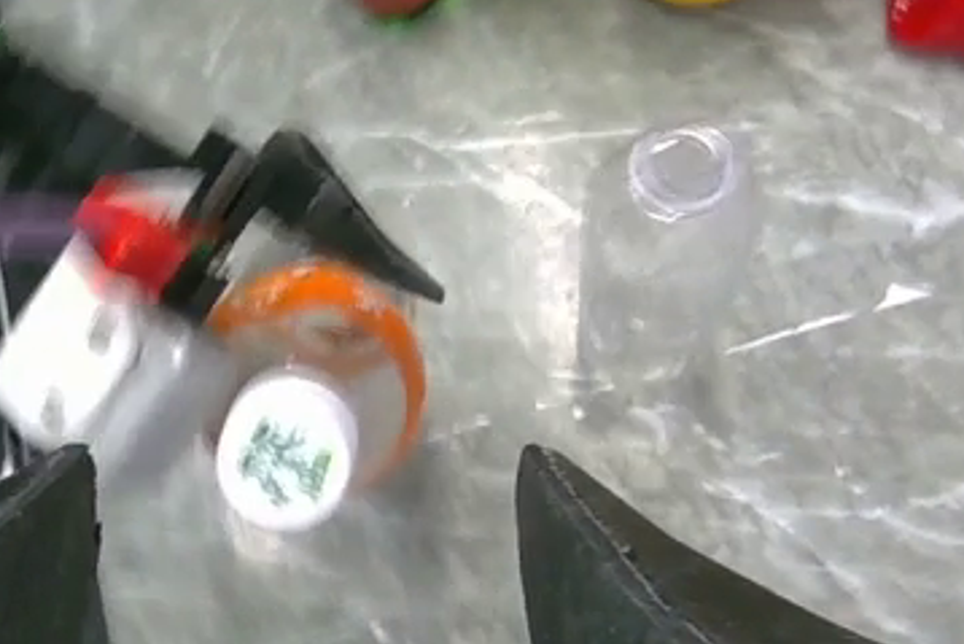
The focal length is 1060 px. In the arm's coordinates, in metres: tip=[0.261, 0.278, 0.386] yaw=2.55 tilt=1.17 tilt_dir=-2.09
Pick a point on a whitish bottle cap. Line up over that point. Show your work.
Whitish bottle cap: pixel (286, 440)
Going straight down, the gripper lands at: (479, 603)
Gap right in the picture ≈ -0.021 m
Gap up in the picture ≈ 0.019 m
Picture right, in the arm's axes = (cos(yaw), sin(yaw)) = (cos(2.55), sin(2.55)) = (-0.830, 0.558)
Picture up, in the arm's axes = (-sin(yaw), cos(yaw)) = (-0.558, -0.830)
Move = gap right × picture right + gap up × picture up = -0.021 × (-0.830, 0.558) + 0.019 × (-0.558, -0.830) = (0.007, -0.027) m
Goal = tip + move = (0.261, 0.278) + (0.007, -0.027) = (0.268, 0.251) m
Length of the move = √(0.007² + (-0.027)²) = 0.028 m
Lined up before moving (within 0.02 m)? 0.028 ≥ 0.02, so no
